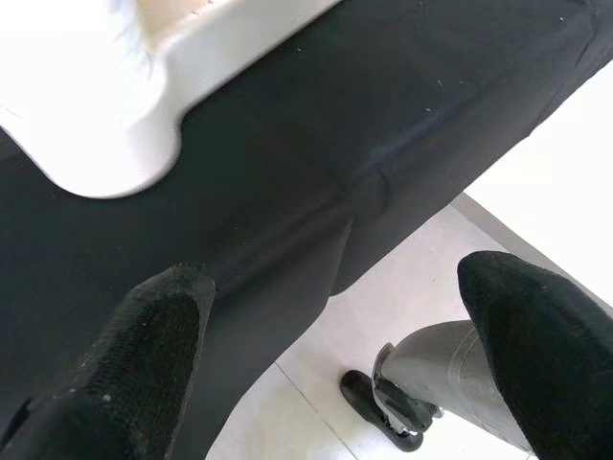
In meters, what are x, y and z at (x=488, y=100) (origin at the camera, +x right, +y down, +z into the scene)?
(0.134, -0.099, 0.294)

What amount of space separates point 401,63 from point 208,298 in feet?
0.856

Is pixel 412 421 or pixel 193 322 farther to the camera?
pixel 412 421

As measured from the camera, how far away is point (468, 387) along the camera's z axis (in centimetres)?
35.3

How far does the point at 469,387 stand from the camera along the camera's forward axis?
0.352 metres

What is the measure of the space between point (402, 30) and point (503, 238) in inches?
33.36

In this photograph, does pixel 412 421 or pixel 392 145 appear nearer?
pixel 392 145

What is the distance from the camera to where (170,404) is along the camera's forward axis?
0.070 meters

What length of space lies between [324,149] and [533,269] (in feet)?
0.575

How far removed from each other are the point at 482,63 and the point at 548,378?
29.8 centimetres

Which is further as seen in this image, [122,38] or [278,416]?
[278,416]

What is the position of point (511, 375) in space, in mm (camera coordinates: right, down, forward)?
(40, 29, 78)

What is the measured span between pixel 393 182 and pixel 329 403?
66.0 cm

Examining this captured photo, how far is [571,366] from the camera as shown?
0.211 ft

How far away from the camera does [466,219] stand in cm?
106.9

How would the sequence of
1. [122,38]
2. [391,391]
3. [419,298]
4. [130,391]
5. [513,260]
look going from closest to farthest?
[130,391] < [513,260] < [122,38] < [391,391] < [419,298]

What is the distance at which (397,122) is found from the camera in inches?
10.38

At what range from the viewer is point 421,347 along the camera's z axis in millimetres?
461

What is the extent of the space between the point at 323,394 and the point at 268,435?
132 millimetres

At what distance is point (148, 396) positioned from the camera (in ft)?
0.214

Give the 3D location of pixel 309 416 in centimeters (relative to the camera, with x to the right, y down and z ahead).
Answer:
(-0.4, 37.1, 77.5)

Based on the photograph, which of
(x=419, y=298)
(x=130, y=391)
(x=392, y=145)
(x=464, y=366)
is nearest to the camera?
(x=130, y=391)

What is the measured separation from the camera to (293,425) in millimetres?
764
